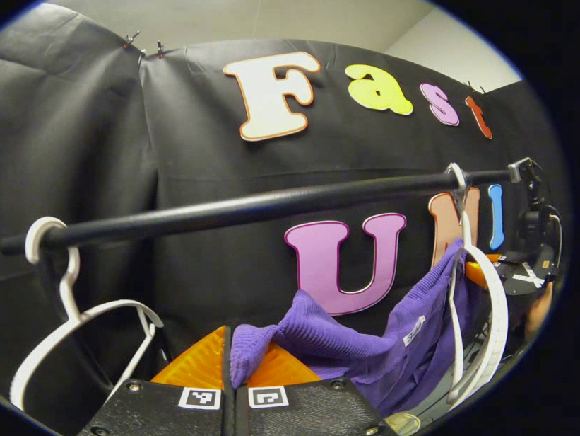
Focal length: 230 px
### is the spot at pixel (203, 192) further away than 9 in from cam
yep

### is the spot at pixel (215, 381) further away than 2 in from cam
yep

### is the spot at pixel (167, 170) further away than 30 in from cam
nope

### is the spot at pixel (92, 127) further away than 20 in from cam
nope

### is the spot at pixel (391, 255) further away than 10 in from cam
yep

